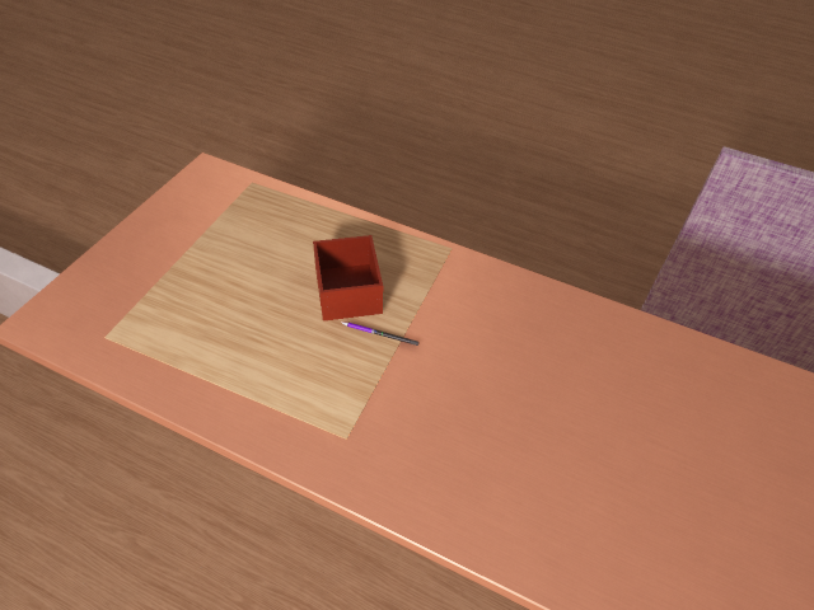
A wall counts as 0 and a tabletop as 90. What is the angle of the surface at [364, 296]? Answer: 0°.
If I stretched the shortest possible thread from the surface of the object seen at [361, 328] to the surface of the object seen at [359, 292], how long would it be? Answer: 1 centimeter.
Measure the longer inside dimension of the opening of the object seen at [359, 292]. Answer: 11 centimeters.
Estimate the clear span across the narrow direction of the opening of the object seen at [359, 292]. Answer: 9 centimeters.
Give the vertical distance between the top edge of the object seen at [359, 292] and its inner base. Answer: 6 centimeters.
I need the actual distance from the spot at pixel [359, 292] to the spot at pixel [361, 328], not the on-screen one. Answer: 6 centimeters.
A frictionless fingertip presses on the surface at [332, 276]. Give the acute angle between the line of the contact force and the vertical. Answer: 0°.
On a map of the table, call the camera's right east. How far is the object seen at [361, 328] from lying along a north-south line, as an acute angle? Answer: 76°.
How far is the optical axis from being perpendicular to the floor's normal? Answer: 50°.
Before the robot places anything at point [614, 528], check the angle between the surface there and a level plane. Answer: 0°.
